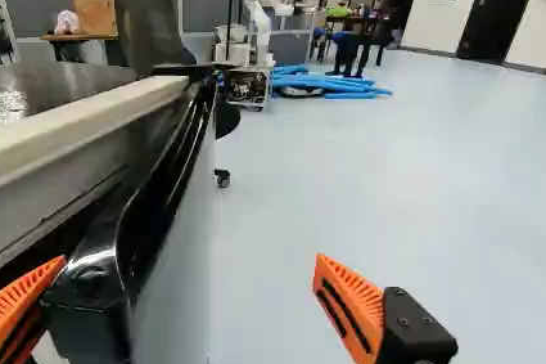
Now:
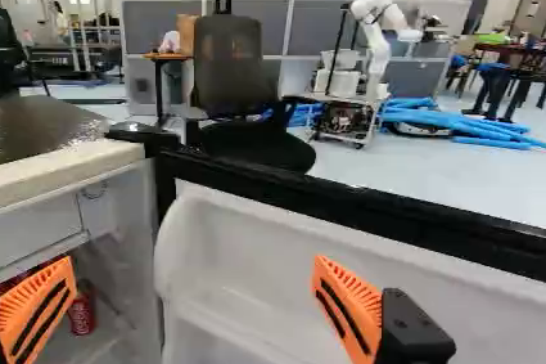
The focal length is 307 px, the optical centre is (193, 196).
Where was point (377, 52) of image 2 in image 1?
[260, 26]
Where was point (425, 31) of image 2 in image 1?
[295, 6]
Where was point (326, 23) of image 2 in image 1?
[213, 1]
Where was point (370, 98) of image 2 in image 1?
[261, 66]
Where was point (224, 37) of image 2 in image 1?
[143, 13]
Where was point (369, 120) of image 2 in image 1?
[263, 86]
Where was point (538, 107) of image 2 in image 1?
[377, 65]
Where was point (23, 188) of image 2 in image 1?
[138, 104]
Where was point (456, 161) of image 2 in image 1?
[331, 112]
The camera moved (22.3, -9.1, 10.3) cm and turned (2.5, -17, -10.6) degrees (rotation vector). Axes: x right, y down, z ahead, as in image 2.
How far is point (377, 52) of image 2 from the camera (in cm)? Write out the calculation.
Match in image 1: (260, 26)
Lens distortion: small
Corrected for the turn = (260, 26) rotated by (-2.5, 17, 10.6) degrees = (396, 47)
Shift in x = 396 - 377 = 19 px
Pixels from centre = 396 - 193 = 203 px
Depth = (focal length * move right - pixels from centre * move ahead) / shift = (307 * 22.3 - 203 * 10.3) / 19 = (6846.1 - 2090.9) / 19 = 4755.2 / 19 = 250.3 cm
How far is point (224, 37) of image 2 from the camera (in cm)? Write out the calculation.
Match in image 1: (143, 13)
Lens distortion: small
Corrected for the turn = (143, 13) rotated by (-2.5, 17, 10.6) degrees = (267, 31)
Shift in x = 267 - 224 = 43 px
Pixels from centre = 267 - 193 = 74 px
Depth = (focal length * move right - pixels from centre * move ahead) / shift = (307 * 22.3 - 74 * 10.3) / 43 = (6846.1 - 762.2) / 43 = 6083.9 / 43 = 141.5 cm
